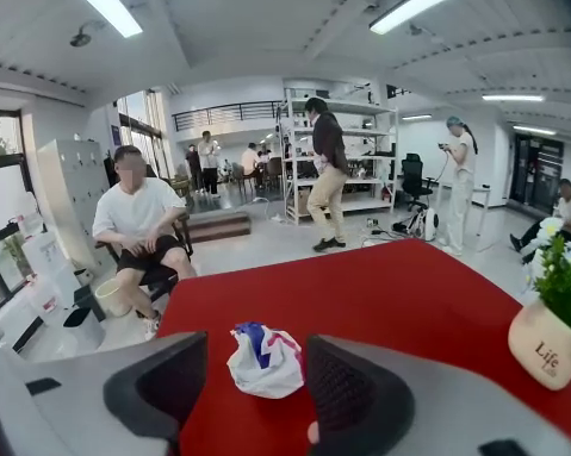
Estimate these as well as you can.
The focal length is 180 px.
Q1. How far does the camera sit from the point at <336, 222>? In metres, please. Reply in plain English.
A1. Estimated at 2.17 m.

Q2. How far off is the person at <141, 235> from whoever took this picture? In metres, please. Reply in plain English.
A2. Roughly 0.93 m.

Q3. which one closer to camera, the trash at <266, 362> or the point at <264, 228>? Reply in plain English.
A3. The trash at <266, 362> is closer.

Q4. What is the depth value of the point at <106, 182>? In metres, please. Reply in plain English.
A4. Looks like 1.89 m.

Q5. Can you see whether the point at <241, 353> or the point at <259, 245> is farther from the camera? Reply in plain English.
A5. The point at <259, 245> sits farther back.

